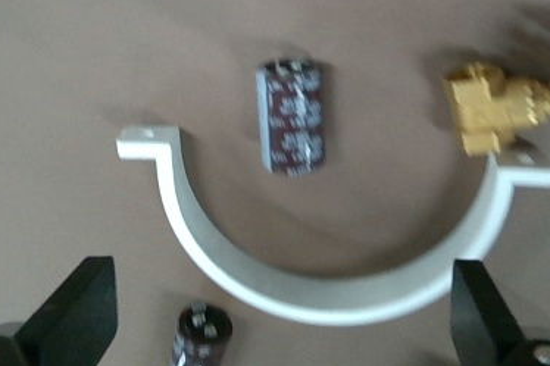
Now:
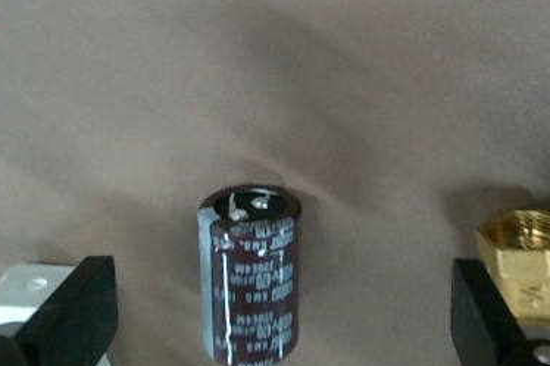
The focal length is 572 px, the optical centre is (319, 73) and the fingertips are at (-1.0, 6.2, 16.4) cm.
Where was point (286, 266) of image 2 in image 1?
[316, 104]
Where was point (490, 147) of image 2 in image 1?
[449, 23]
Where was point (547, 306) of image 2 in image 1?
[488, 119]
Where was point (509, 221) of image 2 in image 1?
[463, 71]
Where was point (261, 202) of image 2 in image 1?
[296, 64]
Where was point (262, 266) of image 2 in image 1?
[301, 102]
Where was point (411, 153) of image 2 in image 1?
[396, 30]
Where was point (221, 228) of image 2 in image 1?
[272, 79]
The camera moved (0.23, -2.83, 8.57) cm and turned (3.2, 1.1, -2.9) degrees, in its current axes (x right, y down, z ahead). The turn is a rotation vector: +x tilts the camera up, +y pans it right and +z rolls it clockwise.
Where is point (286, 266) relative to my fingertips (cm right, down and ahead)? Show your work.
Same point in image 1: (316, 104)
Lens distortion: small
Without the rotation = (316, 104) rotated by (-3.2, -1.1, 2.9) degrees = (303, 136)
Disparity in y = 136 − 266 = -130 px
Pixels from centre = 136 − 73 = 63 px
Depth = (focal length × move down − pixels from centre × move ahead) / disparity = (572 × (-2.83) − 63 × 8.57) / (-130) = (-1618.76 − 539.91) / (-130) = -2158.67 / (-130) = 16.6 cm
Right of the camera = (x − centre x) × depth / focal length = (286 − 319) × 16.6 / 572 = -1.0 cm
Down from the camera = (y − centre y) × depth / focal length = (266 − 73) × 16.6 / 572 = 5.6 cm
From the fingertips = (right, down, depth) − fingertips = (-1.0, 5.6, 16.6) − (-1.0, 6.2, 16.4) = (0.0, -0.6, 0.2) cm
Between the fingers? yes
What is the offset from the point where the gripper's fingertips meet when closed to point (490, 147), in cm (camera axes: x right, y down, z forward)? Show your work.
Same point in image 1: (449, 23)
Lens distortion: small
Without the rotation = (449, 23) rotated by (-3.2, -1.1, 2.9) degrees = (439, 62)
Disparity in y = 62 − 147 = -85 px
Pixels from centre = 62 − 73 = -11 px
Depth = (focal length × move down − pixels from centre × move ahead) / disparity = (572 × (-2.83) − (-11) × 8.57) / (-85) = (-1618.76 − (-94.27)) / (-85) = -1524.49 / (-85) = 17.9 cm
Right of the camera = (x − centre x) × depth / focal length = (490 − 319) × 17.9 / 572 = 5.4 cm
Down from the camera = (y − centre y) × depth / focal length = (147 − 73) × 17.9 / 572 = 2.3 cm
From the fingertips = (right, down, depth) − fingertips = (5.4, 2.3, 17.9) − (-1.0, 6.2, 16.4) = (6.4, -3.9, 1.5) cm
Between the fingers? no
